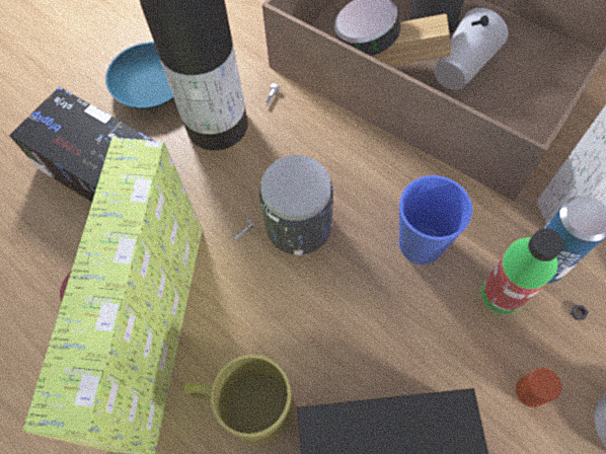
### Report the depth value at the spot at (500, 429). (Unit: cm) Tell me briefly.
Roughly 62.8 centimeters from the viewpoint.

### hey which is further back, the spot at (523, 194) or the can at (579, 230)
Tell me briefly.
Probably the spot at (523, 194).

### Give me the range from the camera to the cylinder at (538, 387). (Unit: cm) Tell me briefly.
It's about 60.0 centimeters away.

